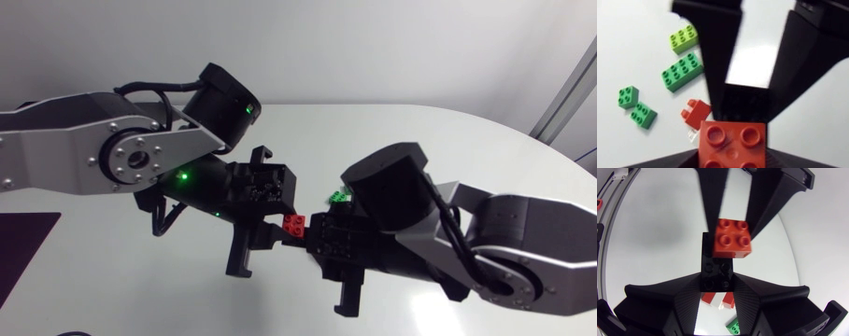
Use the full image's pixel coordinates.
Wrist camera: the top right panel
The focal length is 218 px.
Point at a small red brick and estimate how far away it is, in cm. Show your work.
Location: (694, 111)
Edge pixels: (687, 124), (703, 102)
Apparent size = √((703 − 687)² + (124 − 102)²) = 27 px
Actual size ≈ 3.2 cm
Depth = focal length × actual size / apparent size = 218 × 3.2 / 27 = 25.8 cm
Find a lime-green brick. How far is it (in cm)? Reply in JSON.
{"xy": [684, 37], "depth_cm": 34.5}
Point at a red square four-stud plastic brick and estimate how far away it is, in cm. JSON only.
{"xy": [731, 150], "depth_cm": 10.0}
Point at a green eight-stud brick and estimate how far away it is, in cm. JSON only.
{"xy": [681, 72], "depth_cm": 32.1}
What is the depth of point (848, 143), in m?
0.23
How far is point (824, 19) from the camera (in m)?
0.09
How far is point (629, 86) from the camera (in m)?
0.38
